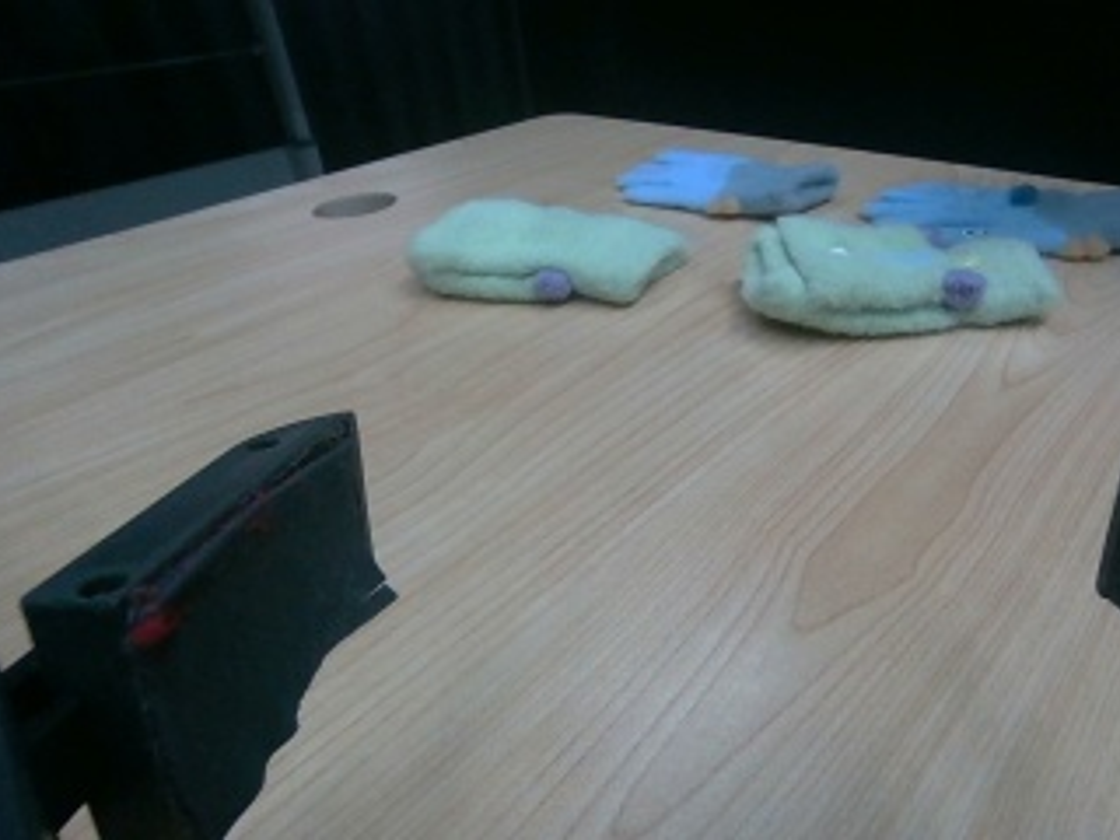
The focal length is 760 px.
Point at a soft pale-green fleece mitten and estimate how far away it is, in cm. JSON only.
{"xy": [519, 253], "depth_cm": 32.2}
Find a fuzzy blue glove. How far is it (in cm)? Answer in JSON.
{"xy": [1079, 225], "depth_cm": 33.0}
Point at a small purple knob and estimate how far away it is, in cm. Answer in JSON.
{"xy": [967, 285], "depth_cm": 27.4}
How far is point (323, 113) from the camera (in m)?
1.550
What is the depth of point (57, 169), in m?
1.381
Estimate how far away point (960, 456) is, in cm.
21.8
